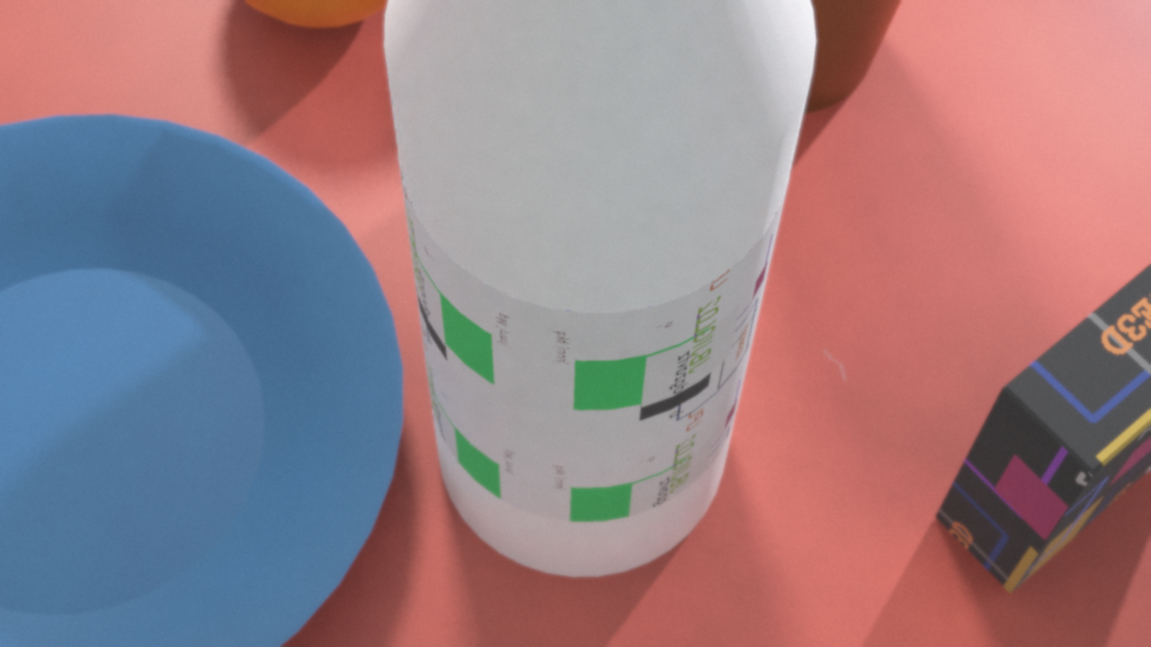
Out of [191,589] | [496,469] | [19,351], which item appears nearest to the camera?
[496,469]

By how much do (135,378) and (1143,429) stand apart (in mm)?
256

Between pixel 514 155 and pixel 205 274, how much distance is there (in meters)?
0.220

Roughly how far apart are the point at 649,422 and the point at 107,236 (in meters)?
0.190

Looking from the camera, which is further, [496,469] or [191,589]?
[191,589]

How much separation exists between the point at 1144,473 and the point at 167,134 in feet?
0.901

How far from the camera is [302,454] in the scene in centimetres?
48.7

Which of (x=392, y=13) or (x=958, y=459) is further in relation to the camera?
(x=958, y=459)

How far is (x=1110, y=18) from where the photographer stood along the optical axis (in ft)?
1.845

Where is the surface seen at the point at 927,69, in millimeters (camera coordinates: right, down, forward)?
(103, -74, 553)

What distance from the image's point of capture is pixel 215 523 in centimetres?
48.4

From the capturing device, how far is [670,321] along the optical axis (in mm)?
358

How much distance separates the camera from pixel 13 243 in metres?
0.514

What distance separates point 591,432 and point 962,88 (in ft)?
0.683

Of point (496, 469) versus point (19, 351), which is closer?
point (496, 469)

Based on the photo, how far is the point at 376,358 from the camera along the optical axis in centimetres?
48.6

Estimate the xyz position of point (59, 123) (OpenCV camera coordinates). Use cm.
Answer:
(-14.0, -5.4, 51.4)

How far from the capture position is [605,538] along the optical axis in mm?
458

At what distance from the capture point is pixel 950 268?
524mm

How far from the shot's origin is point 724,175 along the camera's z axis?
0.318m

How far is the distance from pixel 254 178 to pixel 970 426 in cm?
20.2

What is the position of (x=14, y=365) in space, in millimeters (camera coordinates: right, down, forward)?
(-149, 11, 503)

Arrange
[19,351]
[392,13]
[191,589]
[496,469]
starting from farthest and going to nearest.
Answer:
[19,351], [191,589], [496,469], [392,13]
